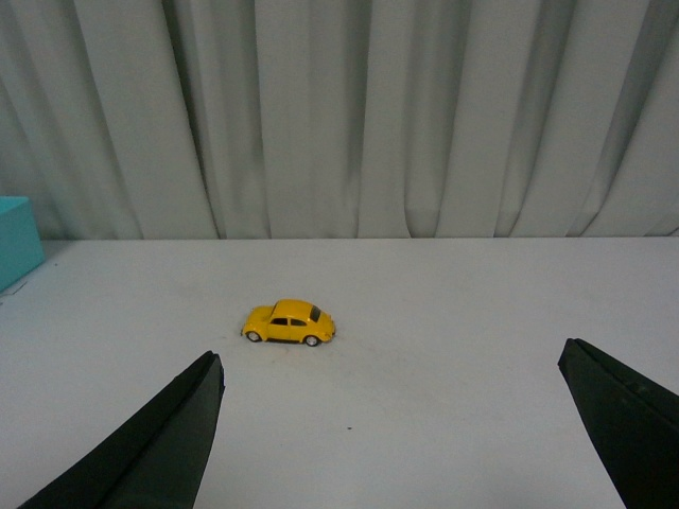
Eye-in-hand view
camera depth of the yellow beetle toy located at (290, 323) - 18.2 in
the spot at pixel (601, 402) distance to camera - 3.4 in
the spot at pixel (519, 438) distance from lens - 14.9 in
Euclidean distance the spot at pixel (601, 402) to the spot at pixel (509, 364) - 16.0 in
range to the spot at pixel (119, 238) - 27.8 in
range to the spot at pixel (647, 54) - 21.2 in
